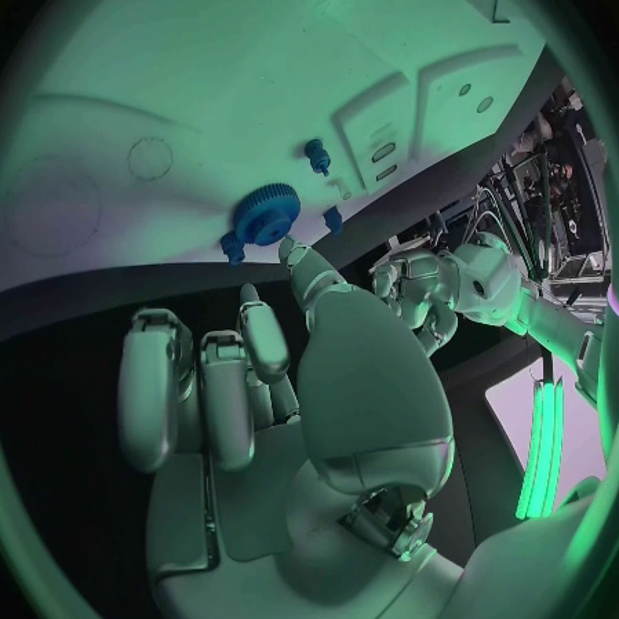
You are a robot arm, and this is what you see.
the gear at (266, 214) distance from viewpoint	13.5 cm.
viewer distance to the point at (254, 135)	8.2 cm.
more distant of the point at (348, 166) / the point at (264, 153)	The point at (348, 166).
